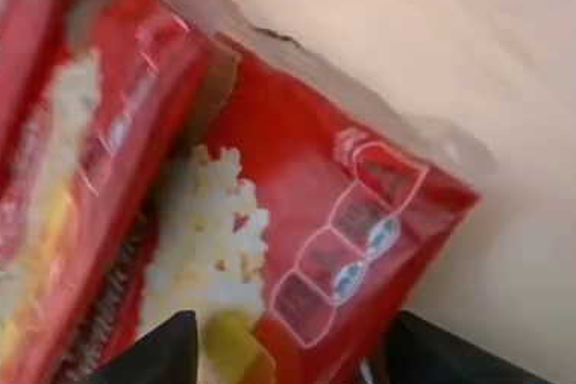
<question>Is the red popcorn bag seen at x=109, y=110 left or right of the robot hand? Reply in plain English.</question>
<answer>Left.</answer>
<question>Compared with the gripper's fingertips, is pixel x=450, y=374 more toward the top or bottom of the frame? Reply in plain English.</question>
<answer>Pixel x=450, y=374 is nearer the bottom of the frame than the gripper's fingertips.</answer>
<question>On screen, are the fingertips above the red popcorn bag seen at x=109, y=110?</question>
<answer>No.</answer>
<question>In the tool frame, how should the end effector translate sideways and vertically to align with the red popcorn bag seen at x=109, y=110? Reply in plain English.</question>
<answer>Move 1.9 in left and 1.7 in up.</answer>
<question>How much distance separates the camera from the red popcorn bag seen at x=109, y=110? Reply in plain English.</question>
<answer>Close to 5.1 in.</answer>
